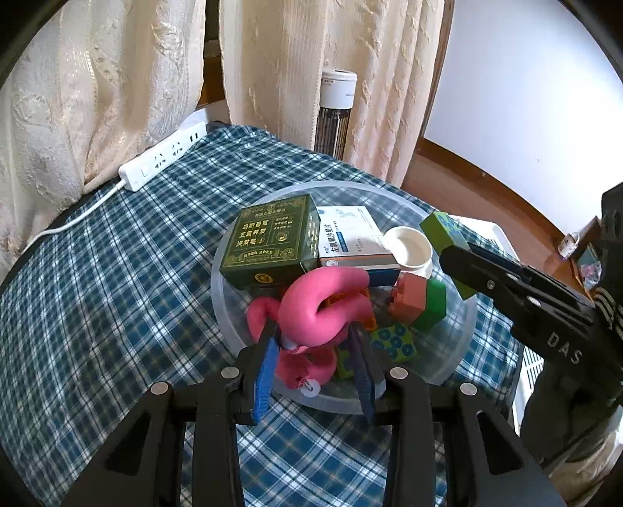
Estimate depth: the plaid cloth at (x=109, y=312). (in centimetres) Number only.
17.0
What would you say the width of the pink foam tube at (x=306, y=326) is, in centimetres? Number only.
3.2
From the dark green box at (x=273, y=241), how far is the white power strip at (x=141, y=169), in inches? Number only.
11.6
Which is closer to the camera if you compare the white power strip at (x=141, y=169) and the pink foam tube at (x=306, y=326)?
pink foam tube
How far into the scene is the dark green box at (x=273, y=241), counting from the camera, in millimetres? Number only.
163
